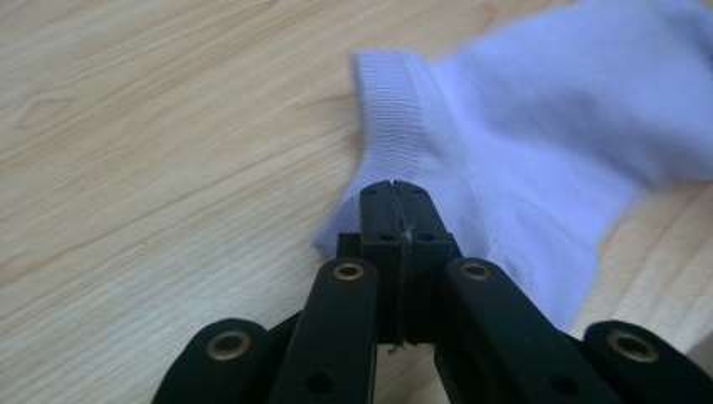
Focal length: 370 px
Q1. What's the range from the camera to point column 372, row 73?
A1. About 10.4 cm.

Q2. I'd like to know which is nearer the camera: point column 288, row 137 or point column 543, row 374.
A2. Point column 543, row 374.

Q3. Depth estimate for point column 140, row 312, please.
A3. About 10.5 cm.

Q4. How far does the camera sit from point column 656, row 293?
A4. About 10.4 cm.

Q5. From where this photo was taken, how far away is point column 480, row 58?
A5. About 12.1 cm.

